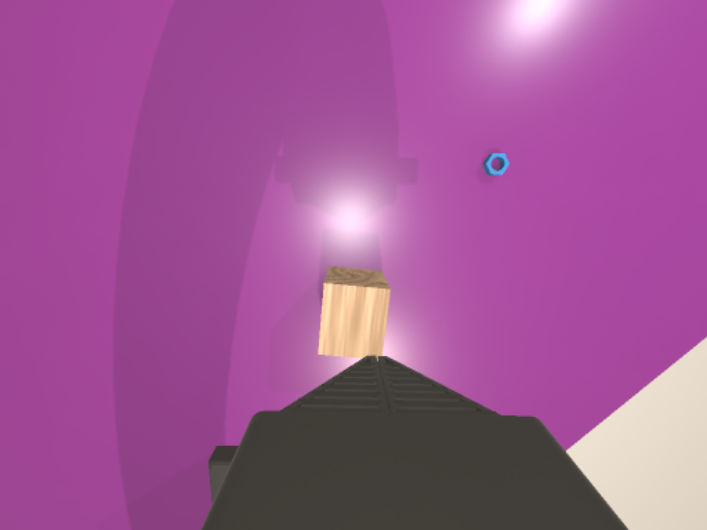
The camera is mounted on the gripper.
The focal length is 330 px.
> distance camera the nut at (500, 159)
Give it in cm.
21.3 cm
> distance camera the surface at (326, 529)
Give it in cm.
4.6 cm
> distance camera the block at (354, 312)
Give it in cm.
18.5 cm
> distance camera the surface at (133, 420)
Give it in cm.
24.9 cm
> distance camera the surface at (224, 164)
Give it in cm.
21.5 cm
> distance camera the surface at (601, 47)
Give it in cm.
20.4 cm
